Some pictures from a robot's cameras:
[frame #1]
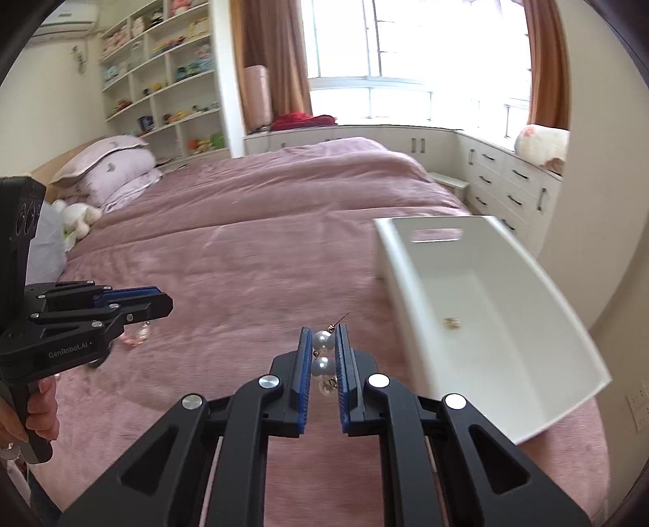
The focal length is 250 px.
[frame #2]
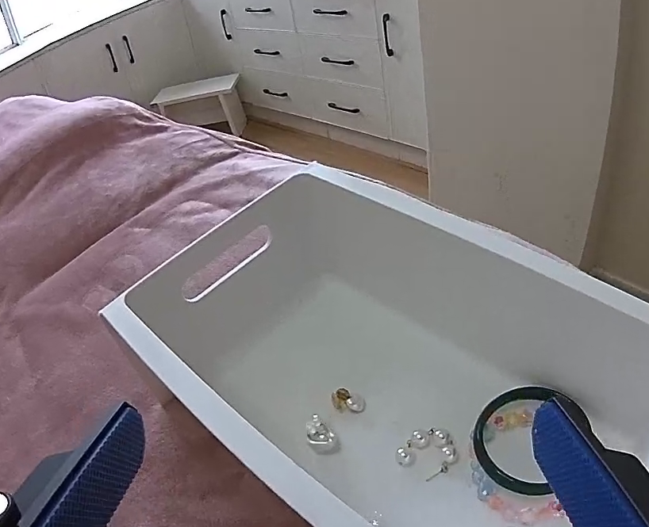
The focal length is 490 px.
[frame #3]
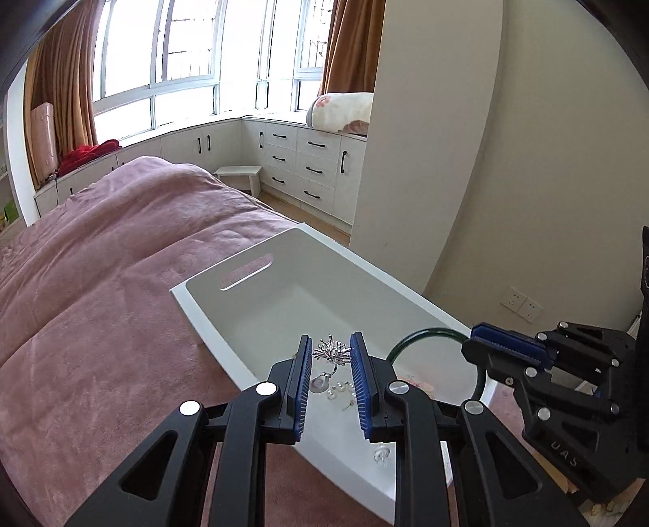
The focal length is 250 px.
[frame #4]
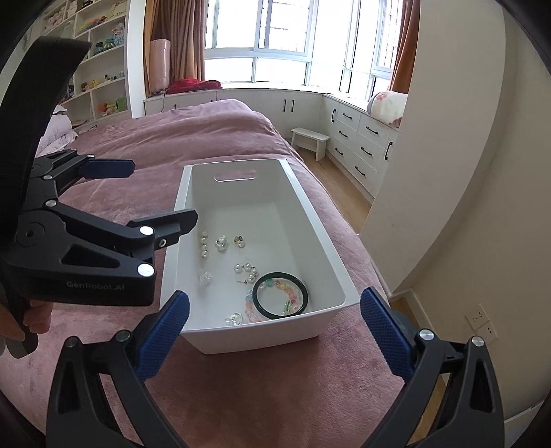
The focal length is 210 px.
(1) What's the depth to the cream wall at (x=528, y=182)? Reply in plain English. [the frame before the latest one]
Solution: It's 56.4 centimetres away.
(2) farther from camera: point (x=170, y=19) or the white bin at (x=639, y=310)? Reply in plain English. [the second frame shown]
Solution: Point (x=170, y=19), I'd say.
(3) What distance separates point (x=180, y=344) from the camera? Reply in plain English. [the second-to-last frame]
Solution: Point (x=180, y=344) sits about 27.1 centimetres away.
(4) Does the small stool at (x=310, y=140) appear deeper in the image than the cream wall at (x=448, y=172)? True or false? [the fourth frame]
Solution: True.
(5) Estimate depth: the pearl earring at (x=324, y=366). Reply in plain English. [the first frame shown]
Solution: Somewhere near 11.0 centimetres.
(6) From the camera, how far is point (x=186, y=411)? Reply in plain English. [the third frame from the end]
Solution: About 32.1 centimetres.
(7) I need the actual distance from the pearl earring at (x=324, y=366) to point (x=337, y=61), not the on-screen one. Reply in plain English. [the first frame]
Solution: Best guess: 269.2 centimetres.
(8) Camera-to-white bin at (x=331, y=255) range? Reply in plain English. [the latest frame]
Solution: 21.9 centimetres.
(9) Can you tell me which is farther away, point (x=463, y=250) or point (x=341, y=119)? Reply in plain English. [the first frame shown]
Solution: Point (x=341, y=119) is the farther one.
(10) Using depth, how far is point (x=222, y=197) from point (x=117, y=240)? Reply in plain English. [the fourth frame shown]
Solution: I get 33.0 centimetres.
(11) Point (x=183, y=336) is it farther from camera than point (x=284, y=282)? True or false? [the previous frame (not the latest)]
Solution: False.
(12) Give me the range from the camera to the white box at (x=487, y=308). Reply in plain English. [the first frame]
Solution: Roughly 30.0 centimetres from the viewpoint.
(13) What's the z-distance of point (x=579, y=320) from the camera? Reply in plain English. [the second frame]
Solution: Around 23.6 centimetres.
